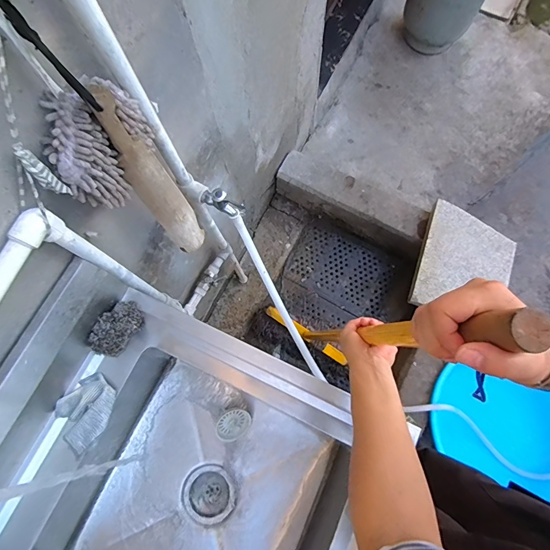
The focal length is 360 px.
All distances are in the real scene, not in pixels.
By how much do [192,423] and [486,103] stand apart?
6.055 ft

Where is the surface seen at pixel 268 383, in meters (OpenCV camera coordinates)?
(-0.011, 0.181, 0.602)

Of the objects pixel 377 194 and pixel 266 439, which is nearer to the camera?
pixel 266 439

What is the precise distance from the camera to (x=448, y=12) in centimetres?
150.5

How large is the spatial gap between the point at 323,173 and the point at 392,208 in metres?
0.292

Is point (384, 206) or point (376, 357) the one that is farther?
point (384, 206)

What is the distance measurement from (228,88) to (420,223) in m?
0.882

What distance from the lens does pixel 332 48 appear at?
5.074ft

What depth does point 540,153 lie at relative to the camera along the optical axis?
64.10 inches

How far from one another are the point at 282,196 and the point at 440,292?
71.4 cm

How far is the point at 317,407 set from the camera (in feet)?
1.934

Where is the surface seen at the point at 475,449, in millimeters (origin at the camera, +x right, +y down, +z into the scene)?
(679, 590, 1223)

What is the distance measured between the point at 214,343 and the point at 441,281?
91.8cm

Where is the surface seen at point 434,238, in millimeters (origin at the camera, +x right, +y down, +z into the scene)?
(565, -130, 1270)

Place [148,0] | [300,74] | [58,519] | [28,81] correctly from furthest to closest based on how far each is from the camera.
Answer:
[300,74] → [58,519] → [148,0] → [28,81]

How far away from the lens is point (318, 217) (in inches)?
59.30

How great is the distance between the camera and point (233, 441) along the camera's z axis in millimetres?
747

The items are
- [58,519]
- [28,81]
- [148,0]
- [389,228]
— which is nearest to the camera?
[28,81]

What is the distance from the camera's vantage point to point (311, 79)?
4.081ft

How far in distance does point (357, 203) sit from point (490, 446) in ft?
3.131

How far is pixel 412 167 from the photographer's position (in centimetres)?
157.1

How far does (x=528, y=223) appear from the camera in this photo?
1525 mm

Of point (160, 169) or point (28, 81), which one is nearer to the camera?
point (28, 81)
